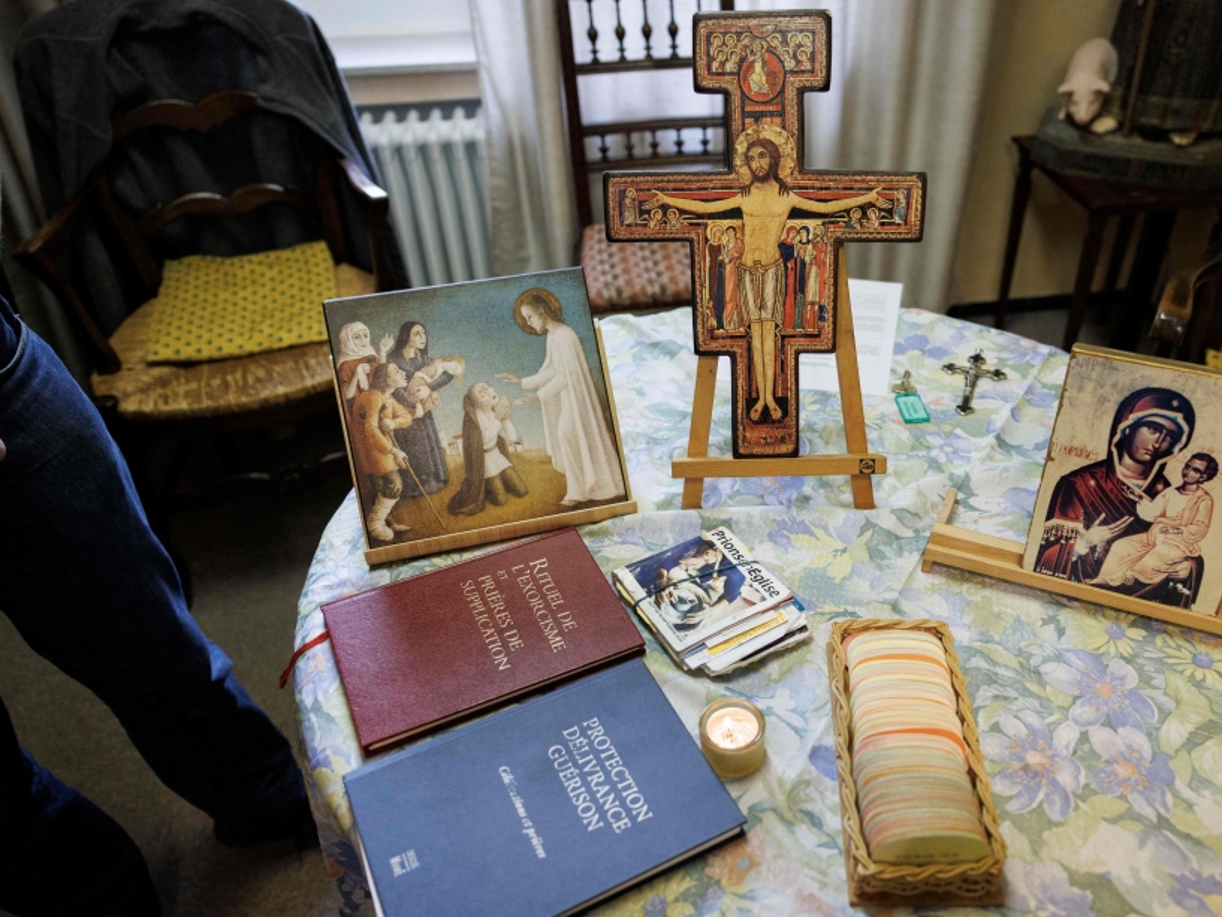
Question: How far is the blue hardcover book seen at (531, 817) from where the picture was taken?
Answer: Looks like 78.1 centimetres.

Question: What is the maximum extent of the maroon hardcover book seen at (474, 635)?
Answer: About 22.7 centimetres.

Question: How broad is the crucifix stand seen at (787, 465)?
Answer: About 19.1 centimetres.

